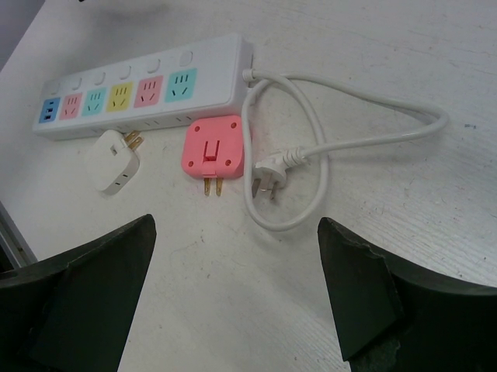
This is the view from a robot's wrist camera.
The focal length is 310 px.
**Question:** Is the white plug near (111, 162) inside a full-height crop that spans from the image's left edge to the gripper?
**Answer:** yes

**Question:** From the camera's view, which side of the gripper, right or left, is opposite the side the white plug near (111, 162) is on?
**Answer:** right

